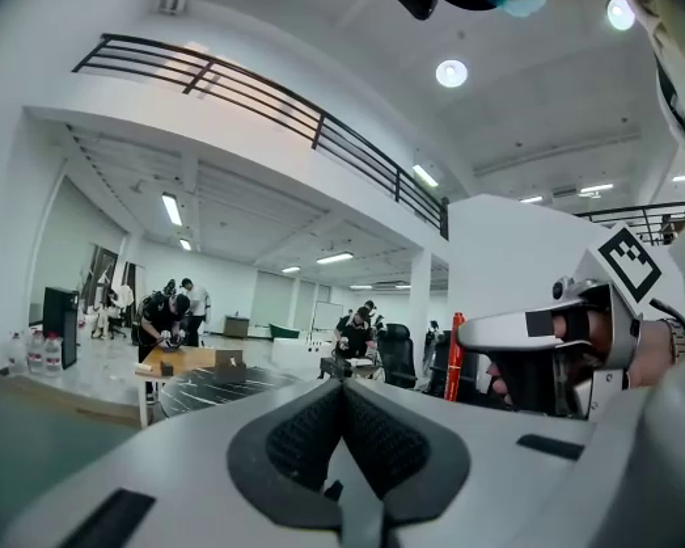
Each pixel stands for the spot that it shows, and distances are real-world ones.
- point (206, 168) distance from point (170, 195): 2.2 ft
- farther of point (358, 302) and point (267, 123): Point (358, 302)
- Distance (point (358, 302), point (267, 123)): 19.6 ft
